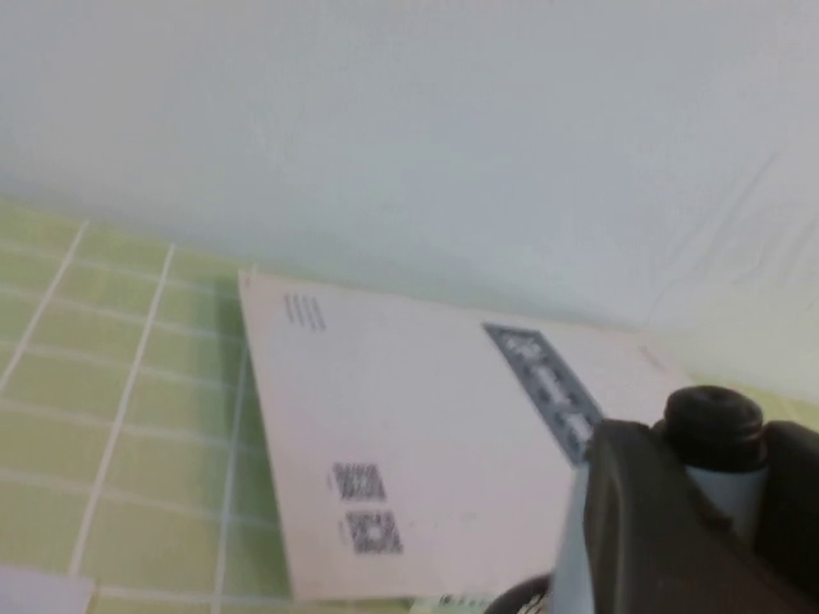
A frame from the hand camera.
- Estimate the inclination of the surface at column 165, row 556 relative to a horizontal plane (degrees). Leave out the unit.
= 0
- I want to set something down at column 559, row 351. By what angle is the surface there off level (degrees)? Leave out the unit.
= 3
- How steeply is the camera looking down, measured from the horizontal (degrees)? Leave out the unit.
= 29
